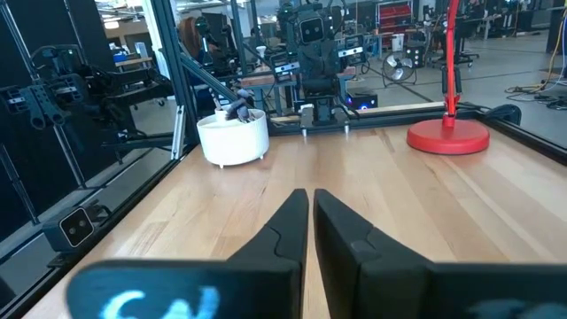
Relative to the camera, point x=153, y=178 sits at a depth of 59.8 centimetres.
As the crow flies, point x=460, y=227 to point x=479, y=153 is 23.2 centimetres.
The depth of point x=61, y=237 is 37.6 centimetres.
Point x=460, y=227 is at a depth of 35.8 centimetres.
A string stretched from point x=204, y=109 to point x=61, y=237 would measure 43.2 centimetres.
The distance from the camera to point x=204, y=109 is 73.0 centimetres.
